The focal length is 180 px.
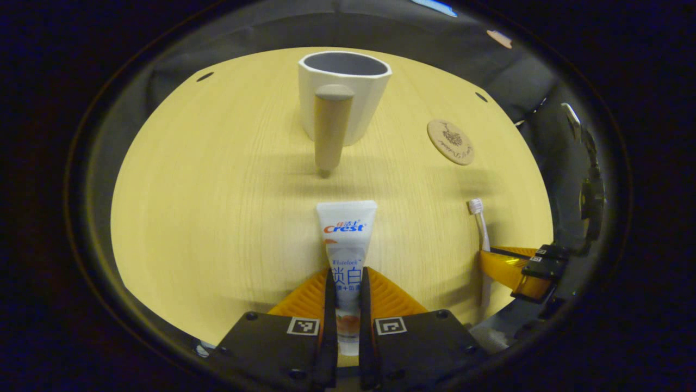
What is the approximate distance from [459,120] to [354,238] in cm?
33.3

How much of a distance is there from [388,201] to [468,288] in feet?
0.565

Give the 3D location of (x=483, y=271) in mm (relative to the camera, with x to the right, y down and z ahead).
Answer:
(176, 102, 158)

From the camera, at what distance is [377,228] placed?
163 millimetres

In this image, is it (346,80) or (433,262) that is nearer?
(346,80)

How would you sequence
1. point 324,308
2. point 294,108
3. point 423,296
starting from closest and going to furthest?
point 324,308 < point 423,296 < point 294,108

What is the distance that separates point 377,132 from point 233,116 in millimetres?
206

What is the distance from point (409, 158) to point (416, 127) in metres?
0.073

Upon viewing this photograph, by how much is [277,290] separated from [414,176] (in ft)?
0.647

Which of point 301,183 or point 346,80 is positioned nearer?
point 346,80

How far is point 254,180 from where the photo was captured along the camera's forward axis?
157 mm

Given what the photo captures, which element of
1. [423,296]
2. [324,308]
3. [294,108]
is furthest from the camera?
[294,108]

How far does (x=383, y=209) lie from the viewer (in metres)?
0.170

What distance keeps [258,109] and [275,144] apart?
0.090 meters

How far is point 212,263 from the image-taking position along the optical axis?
122mm

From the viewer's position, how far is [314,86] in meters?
0.105

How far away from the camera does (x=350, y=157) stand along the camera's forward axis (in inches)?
7.22

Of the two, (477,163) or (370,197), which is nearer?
(370,197)

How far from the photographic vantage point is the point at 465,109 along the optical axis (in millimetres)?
288

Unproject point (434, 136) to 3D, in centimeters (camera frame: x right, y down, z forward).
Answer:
(12.7, -11.0, 21.8)

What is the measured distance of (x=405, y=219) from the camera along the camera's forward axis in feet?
0.560

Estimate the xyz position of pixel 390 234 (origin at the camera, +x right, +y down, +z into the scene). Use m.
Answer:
(0.041, 0.035, 0.163)

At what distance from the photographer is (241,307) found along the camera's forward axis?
0.114 m
